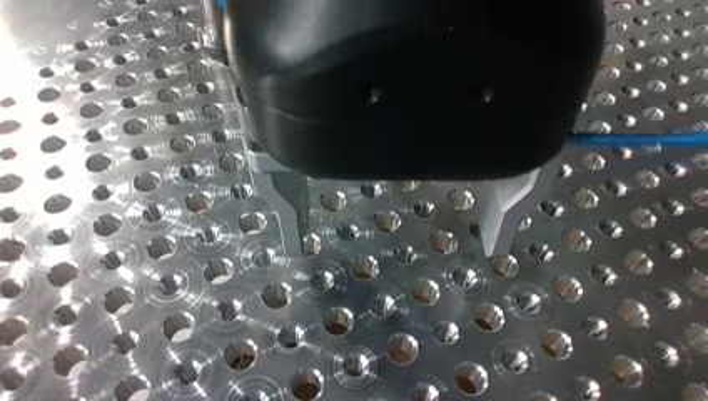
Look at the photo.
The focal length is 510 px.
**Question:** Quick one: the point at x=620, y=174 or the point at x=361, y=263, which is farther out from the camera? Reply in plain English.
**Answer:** Between the point at x=361, y=263 and the point at x=620, y=174, the greater distance from the camera belongs to the point at x=620, y=174.

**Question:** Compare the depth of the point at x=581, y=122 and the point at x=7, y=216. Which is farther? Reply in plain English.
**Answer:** Given the point at x=581, y=122 and the point at x=7, y=216, the farther one from the lens is the point at x=581, y=122.

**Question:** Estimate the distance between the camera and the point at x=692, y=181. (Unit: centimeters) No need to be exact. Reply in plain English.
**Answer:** The distance from the camera to the point at x=692, y=181 is 19cm.

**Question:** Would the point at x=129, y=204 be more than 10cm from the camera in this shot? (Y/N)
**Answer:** Y

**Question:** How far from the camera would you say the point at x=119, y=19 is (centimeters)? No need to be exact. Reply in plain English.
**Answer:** The camera is separated from the point at x=119, y=19 by 23cm.

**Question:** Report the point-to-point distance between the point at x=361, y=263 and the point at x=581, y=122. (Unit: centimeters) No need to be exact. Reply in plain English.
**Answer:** The actual distance between the point at x=361, y=263 and the point at x=581, y=122 is close to 11cm.

